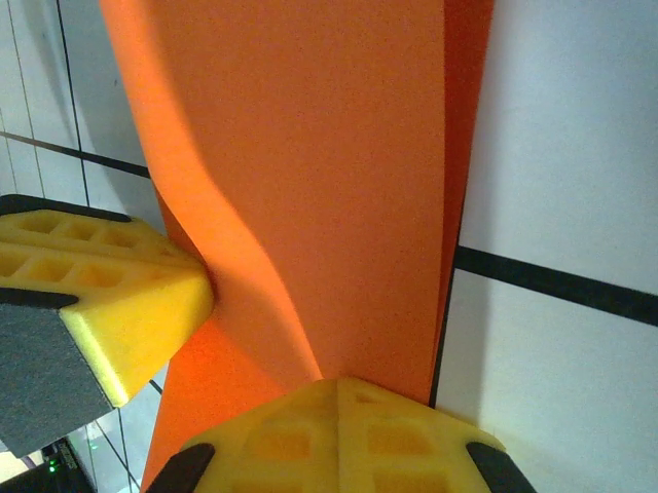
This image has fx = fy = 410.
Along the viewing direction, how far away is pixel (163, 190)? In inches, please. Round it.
5 in
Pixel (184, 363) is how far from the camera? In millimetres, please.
144 mm
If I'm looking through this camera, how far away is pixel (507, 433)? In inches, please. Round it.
3 in
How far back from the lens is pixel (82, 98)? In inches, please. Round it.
7 in
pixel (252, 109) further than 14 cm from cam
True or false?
false
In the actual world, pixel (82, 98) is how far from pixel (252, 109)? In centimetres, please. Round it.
14 cm
